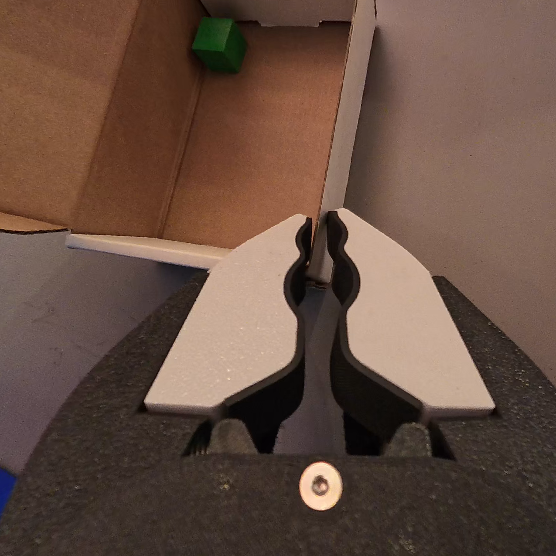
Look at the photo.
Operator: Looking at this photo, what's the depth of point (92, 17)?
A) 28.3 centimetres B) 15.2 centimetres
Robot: B
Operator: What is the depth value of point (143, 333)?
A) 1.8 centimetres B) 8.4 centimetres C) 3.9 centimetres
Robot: B
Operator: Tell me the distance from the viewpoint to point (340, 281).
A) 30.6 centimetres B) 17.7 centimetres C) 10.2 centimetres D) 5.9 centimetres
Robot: C
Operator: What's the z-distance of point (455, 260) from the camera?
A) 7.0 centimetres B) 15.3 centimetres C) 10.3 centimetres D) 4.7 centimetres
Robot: B
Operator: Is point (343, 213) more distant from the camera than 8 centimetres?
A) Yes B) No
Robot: A
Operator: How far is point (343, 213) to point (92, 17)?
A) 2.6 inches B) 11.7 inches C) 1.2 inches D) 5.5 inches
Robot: D
